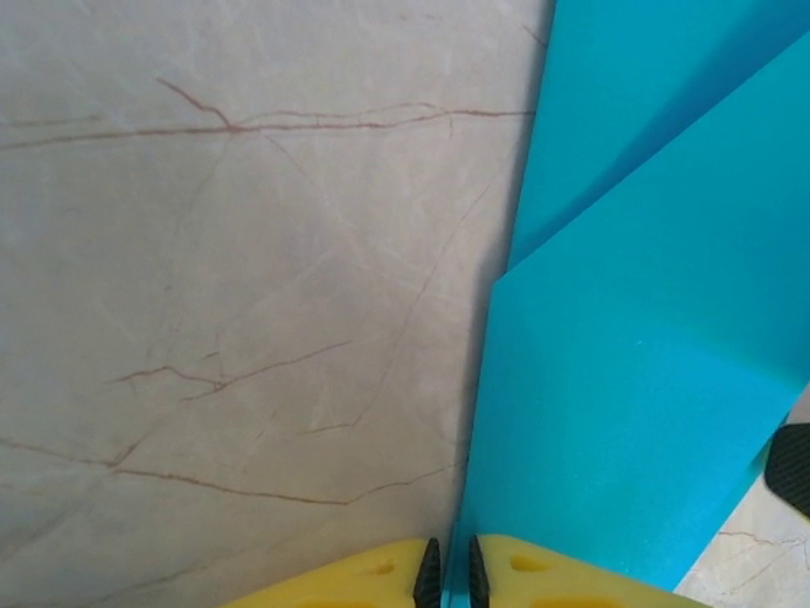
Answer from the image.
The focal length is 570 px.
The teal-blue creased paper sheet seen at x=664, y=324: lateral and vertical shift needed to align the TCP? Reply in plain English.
4.1 centimetres to the right and 3.0 centimetres up, roughly.
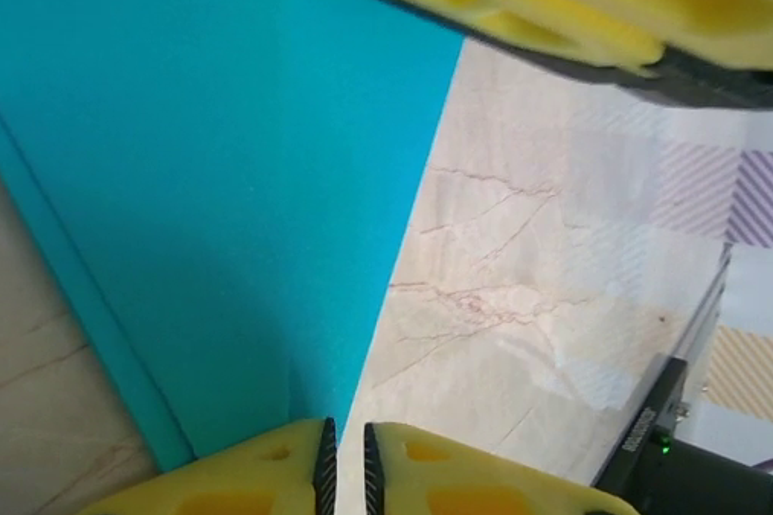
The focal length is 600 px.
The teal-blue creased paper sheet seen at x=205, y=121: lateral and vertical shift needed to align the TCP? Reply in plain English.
1.7 centimetres to the left and 5.3 centimetres up, roughly.
